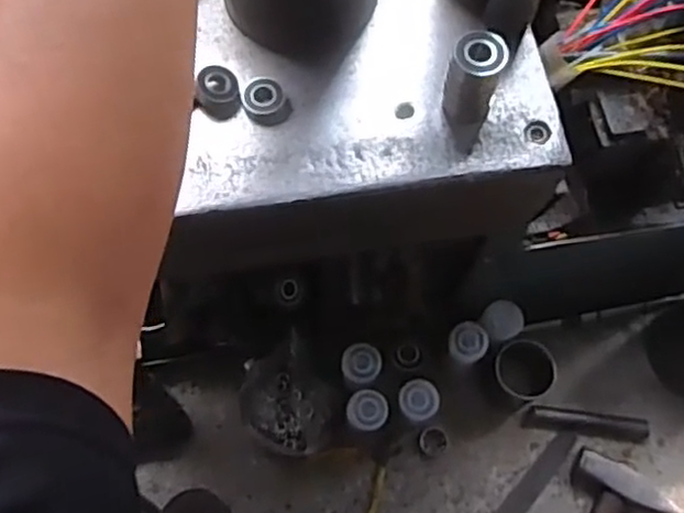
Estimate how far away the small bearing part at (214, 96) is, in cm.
57.8
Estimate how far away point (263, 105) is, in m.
0.57
